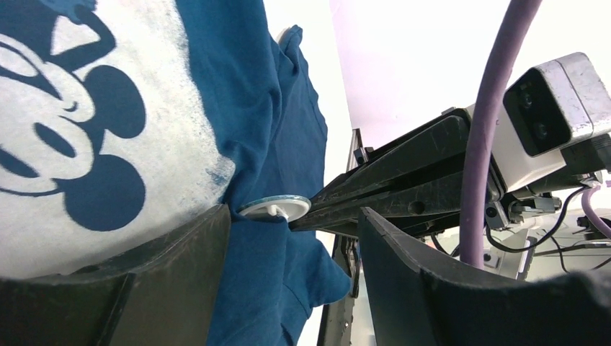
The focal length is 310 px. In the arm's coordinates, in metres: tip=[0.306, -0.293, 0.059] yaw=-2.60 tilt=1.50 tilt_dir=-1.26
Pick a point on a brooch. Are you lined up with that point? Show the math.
Brooch: pixel (274, 207)
Spot straight below the gripper: (211, 219)
Offset right in the picture ≈ 0.012 m
Offset up in the picture ≈ 0.008 m
Picture right, in the arm's axes = (cos(yaw), sin(yaw)) = (cos(-2.60), sin(-2.60)) = (-0.857, -0.516)
Picture up, in the arm's axes = (-sin(yaw), cos(yaw)) = (0.516, -0.857)
Move = offset right × picture right + offset up × picture up = 0.012 × (-0.857, -0.516) + 0.008 × (0.516, -0.857) = (-0.006, -0.013) m
Goal = tip + move = (0.306, -0.293) + (-0.006, -0.013) = (0.300, -0.306) m
Distance to move = √((-0.006)² + (-0.013)²) = 0.014 m
Lined up (within 0.02 m)? 0.014 < 0.02, so yes
